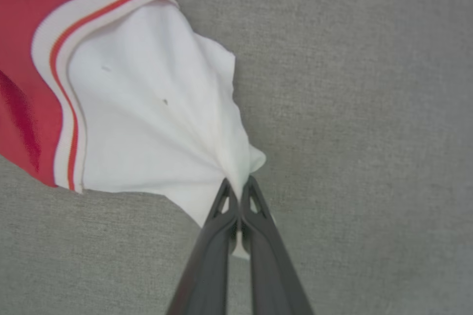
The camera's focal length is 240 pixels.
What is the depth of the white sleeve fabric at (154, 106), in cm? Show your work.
Physical span ≈ 12.1 cm
Opposite edges: (126, 16), (187, 212)
Span in pixels = √((187 − 126)² + (212 − 16)²) = 205 px
Distance from the camera = focal length × physical span ÷ span in pixels = 240 × 12.1 ÷ 205 = 14.2 cm
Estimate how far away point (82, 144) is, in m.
0.146
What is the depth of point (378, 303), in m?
0.159
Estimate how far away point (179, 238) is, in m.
0.150
